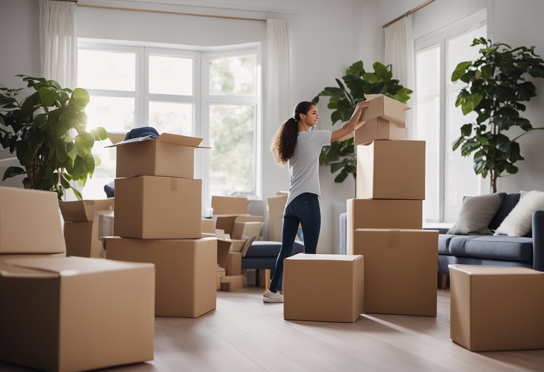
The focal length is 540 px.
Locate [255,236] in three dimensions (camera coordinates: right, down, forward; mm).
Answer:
(-156, 479, 5133)

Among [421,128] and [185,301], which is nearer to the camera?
[185,301]

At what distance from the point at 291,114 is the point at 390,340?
4025 millimetres

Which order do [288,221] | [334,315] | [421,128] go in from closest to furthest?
[334,315] < [288,221] < [421,128]

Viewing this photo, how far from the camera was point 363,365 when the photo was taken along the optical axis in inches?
81.3

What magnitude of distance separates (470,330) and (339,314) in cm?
81

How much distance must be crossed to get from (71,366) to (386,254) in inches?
76.0

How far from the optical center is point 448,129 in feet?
18.5

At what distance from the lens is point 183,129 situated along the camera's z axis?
6387mm

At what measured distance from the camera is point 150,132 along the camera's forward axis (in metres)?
3.28

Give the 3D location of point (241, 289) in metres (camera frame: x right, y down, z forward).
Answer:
(-0.26, 0.89, 4.61)

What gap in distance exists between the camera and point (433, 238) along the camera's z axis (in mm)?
3141

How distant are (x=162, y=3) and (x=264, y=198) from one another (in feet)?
8.03

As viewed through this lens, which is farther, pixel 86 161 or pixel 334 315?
pixel 86 161

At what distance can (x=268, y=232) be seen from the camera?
5.99m

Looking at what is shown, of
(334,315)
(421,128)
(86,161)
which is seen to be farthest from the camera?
(421,128)

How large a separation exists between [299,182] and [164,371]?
1.74 meters

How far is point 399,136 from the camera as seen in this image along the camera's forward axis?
3.47 metres

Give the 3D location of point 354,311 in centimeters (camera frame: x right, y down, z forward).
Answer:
(45, 69, 293)

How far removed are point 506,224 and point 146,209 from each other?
262 cm

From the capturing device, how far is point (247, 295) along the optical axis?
421cm

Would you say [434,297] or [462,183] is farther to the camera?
[462,183]

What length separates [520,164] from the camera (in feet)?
15.5
